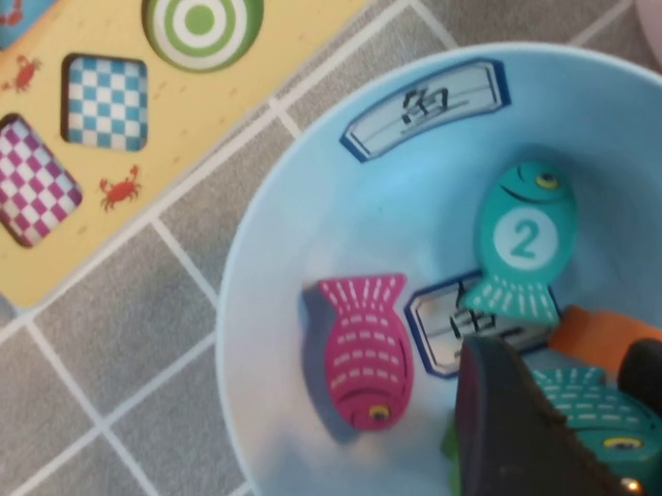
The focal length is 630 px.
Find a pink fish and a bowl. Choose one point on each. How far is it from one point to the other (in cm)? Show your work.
Pink fish: at (368, 371), depth ≈ 16.1 cm
Bowl: at (378, 193), depth ≈ 17.4 cm
Offset across the image ≈ 4.7 cm
Depth offset = 17.4 - 16.1 = 1.3 cm
Distance = √(offset across the image² + depth offset²) = √(4.7² + 1.3²) = 4.9 cm
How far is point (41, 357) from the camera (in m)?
0.19
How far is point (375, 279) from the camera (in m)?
0.16
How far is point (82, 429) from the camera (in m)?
0.19
